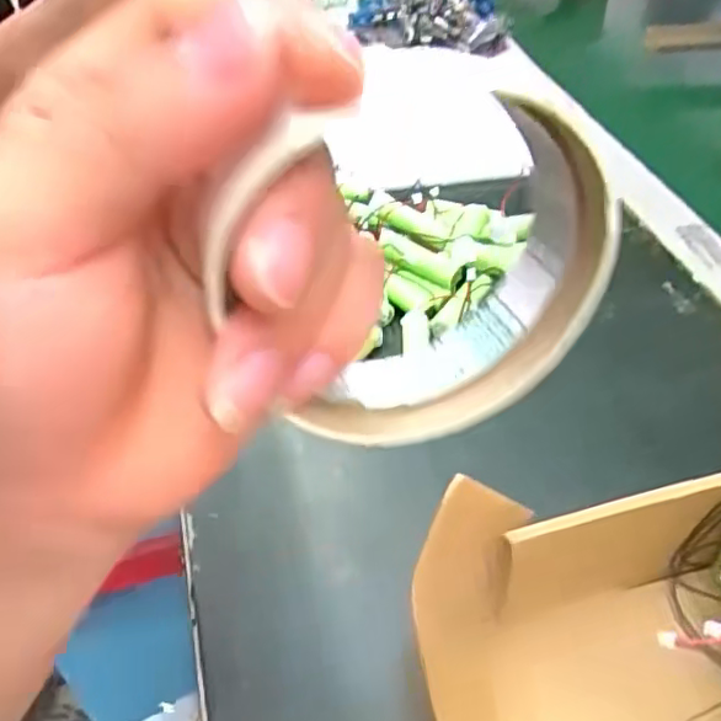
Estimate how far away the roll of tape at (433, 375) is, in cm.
15.6
